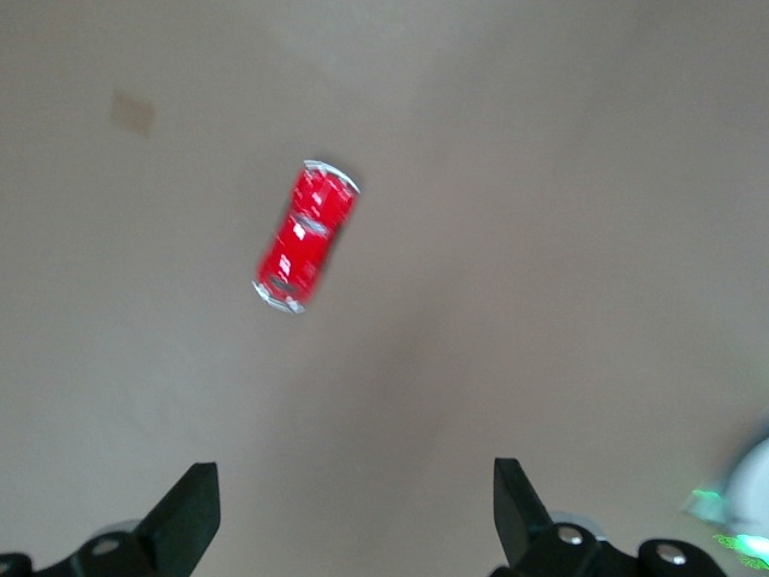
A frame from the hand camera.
Operator: What's the minimum gripper opening that fits around the red beetle toy located at (325, 195)? Roughly is fine. Tell me briefly.
Robot: About 4cm across.
Operator: Determine the length of the red beetle toy located at (325, 195). Roughly is fine. Tell me briefly.
Robot: Approximately 12cm.
Operator: depth of the red beetle toy located at (325, 195)
Roughly is fine. Tell me briefly.
Robot: Around 36cm.
